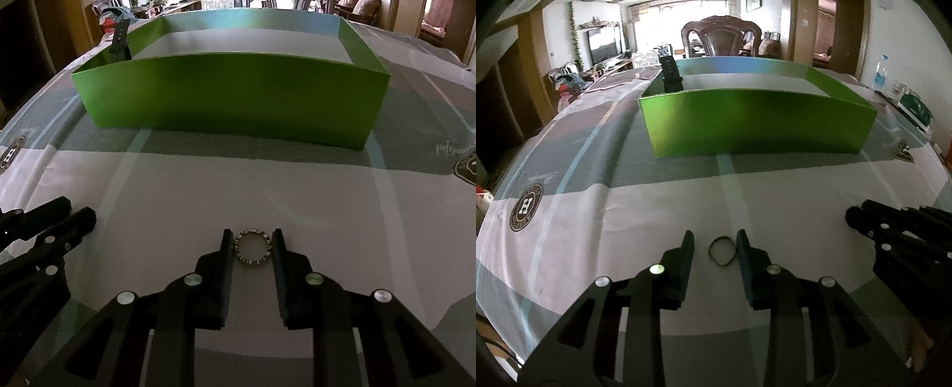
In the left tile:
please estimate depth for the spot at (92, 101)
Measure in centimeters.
18cm
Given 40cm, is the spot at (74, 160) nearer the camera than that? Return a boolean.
true
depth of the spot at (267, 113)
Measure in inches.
6in
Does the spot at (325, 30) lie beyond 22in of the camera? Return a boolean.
false
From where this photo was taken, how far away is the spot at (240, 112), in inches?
6in
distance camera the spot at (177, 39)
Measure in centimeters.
29cm
